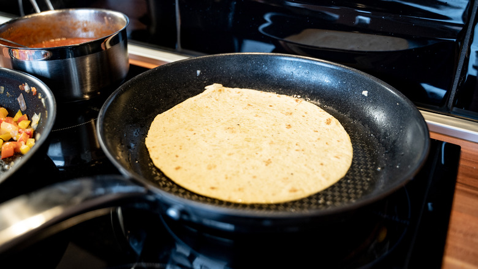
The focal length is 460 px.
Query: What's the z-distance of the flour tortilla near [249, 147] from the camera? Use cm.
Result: 38.9 centimeters
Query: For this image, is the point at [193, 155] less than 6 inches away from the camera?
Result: No
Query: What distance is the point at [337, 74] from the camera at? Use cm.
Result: 43.7 centimeters
